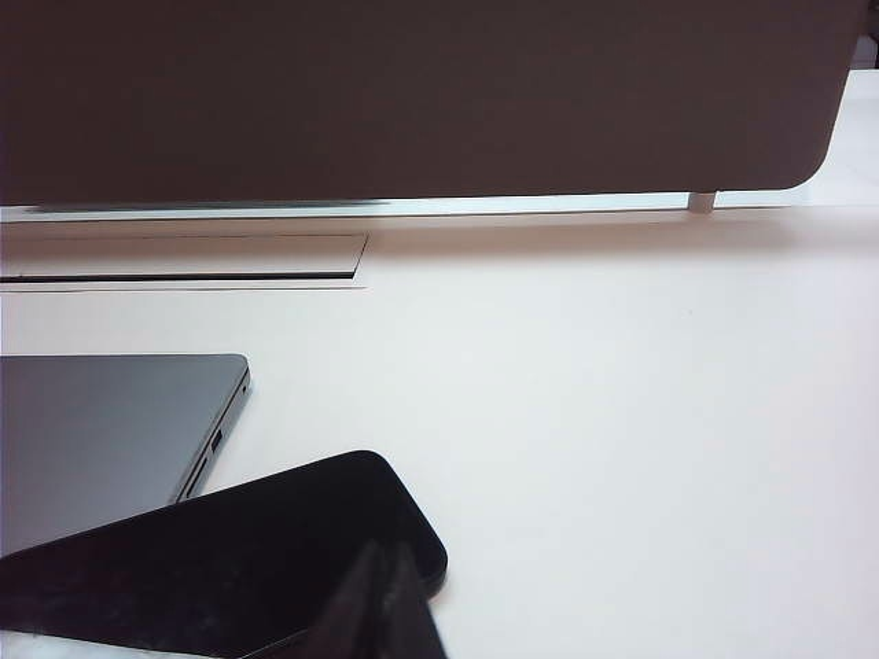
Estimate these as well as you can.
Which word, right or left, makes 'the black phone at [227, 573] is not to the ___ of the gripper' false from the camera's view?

left

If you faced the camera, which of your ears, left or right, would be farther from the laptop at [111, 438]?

left

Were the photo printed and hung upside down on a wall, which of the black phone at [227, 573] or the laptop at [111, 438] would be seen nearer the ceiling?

the black phone

